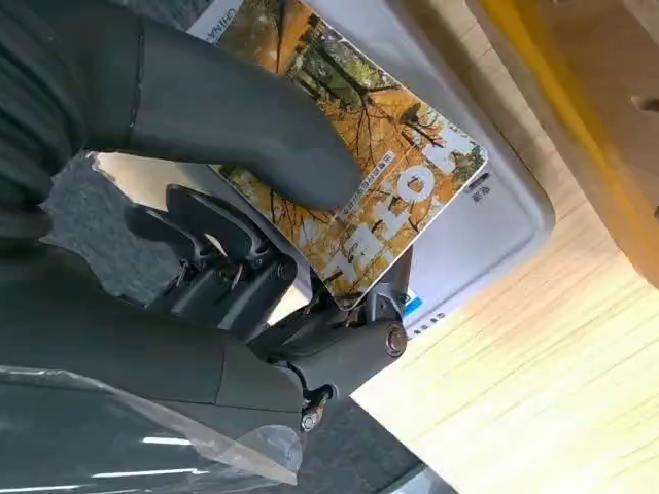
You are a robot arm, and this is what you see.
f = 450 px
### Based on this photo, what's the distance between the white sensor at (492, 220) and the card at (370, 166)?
Approx. 1.8 inches

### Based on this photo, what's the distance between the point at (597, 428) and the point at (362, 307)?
Approx. 5.6 inches

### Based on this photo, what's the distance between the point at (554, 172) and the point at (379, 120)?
Approx. 2.8 inches

